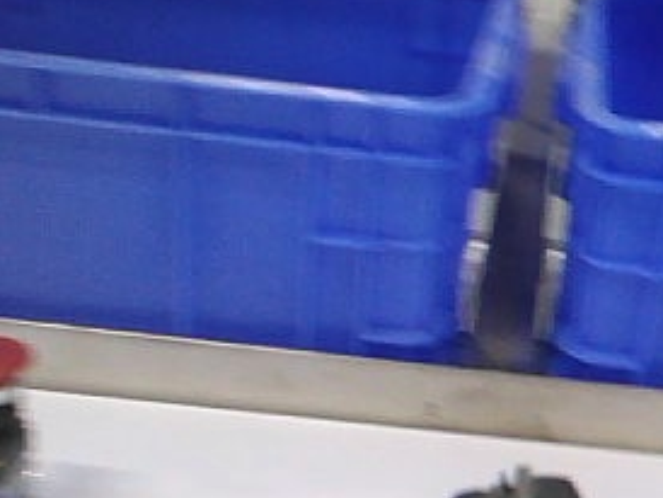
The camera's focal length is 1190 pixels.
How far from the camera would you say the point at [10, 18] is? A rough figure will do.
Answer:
Approximately 36in.
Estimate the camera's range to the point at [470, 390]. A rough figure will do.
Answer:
It's about 24in away.
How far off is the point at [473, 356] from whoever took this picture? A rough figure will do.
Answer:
Roughly 24in from the viewpoint.
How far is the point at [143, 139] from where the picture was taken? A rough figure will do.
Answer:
Somewhere near 23in.
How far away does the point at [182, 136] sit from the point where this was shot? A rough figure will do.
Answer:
About 23in.
